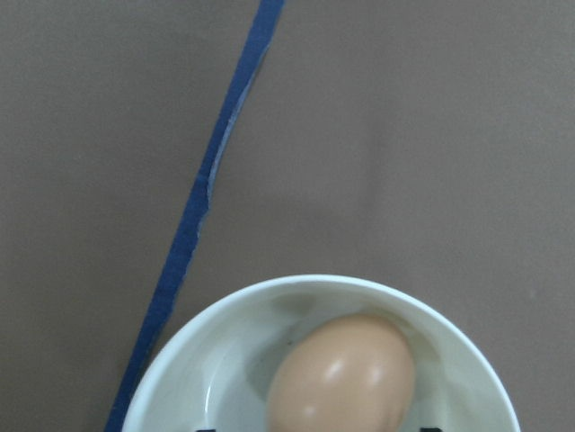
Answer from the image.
Can you tell how far the egg near (340, 373) is from the camera, in centimeters? Number only.

13.9

is the spot at (333, 278) nearer to camera compared to the spot at (555, 250)

yes

For this image, determine the depth of the spot at (41, 29). [centimeters] Number only.

18.0

